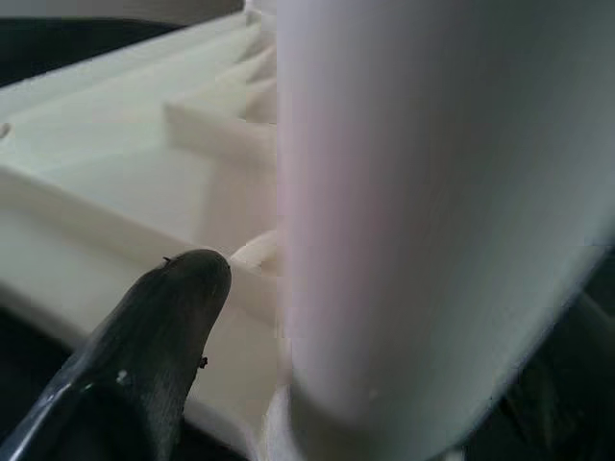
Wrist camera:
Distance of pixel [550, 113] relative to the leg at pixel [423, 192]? 0.7 inches.
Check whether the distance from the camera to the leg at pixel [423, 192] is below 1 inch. No.
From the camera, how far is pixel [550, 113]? 1.7 inches.
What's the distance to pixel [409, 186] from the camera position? 2.0 inches.
